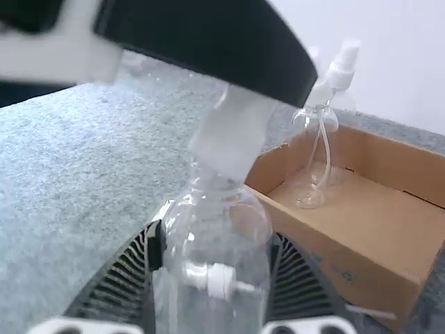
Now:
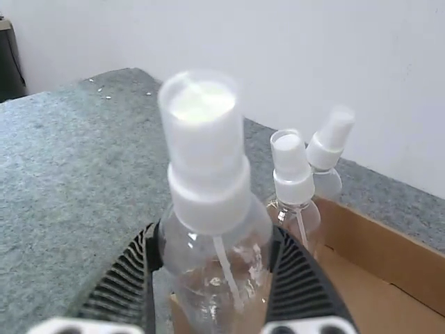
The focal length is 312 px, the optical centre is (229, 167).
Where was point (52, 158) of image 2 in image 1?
[120, 121]
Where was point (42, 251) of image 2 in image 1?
[123, 176]
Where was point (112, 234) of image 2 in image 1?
[174, 166]
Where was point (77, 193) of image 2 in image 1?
[143, 142]
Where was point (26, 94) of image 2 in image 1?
hidden
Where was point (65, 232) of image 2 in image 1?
[138, 165]
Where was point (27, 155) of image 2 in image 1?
[100, 120]
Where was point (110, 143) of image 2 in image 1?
[164, 110]
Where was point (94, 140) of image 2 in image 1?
[151, 109]
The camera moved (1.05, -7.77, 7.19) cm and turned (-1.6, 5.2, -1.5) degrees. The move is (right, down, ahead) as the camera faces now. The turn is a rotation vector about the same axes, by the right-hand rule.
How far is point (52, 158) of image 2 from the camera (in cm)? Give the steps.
Same point in image 1: (120, 121)
Lens distortion: small
Corrected for the turn = (120, 121) rotated by (1.6, -5.2, 1.5) degrees = (88, 107)
Shift in y = 107 - 158 = -51 px
Pixels from centre = 107 - 167 = -60 px
Depth = (focal length * move down - pixels from centre * move ahead) / shift = (312 * (-7.77) - (-60) * 7.19) / (-51) = (-2424.24 - (-431.4)) / (-51) = -1992.84 / (-51) = 39.1 cm
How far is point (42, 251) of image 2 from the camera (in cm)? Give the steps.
Same point in image 1: (123, 176)
Lens distortion: small
Corrected for the turn = (123, 176) rotated by (1.6, -5.2, 1.5) degrees = (90, 164)
Shift in y = 164 - 251 = -87 px
Pixels from centre = 164 - 167 = -3 px
Depth = (focal length * move down - pixels from centre * move ahead) / shift = (312 * (-7.77) - (-3) * 7.19) / (-87) = (-2424.24 - (-21.57)) / (-87) = -2402.67 / (-87) = 27.6 cm
